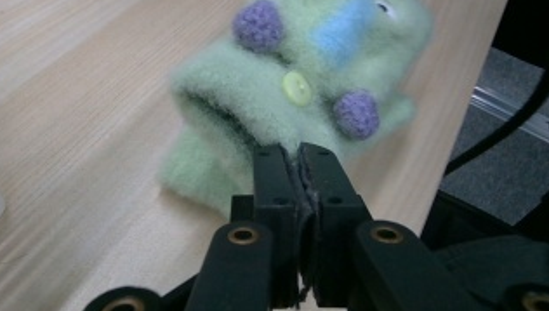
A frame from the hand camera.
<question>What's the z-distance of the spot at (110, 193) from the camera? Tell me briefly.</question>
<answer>0.153 m from the camera.</answer>
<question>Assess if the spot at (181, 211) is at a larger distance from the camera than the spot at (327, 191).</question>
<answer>Yes</answer>
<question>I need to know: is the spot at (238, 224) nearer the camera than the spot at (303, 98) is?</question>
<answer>Yes</answer>
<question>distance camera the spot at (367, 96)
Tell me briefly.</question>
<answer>It's 0.123 m away.</answer>
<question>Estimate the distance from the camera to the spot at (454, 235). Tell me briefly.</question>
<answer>I'd estimate 0.294 m.</answer>
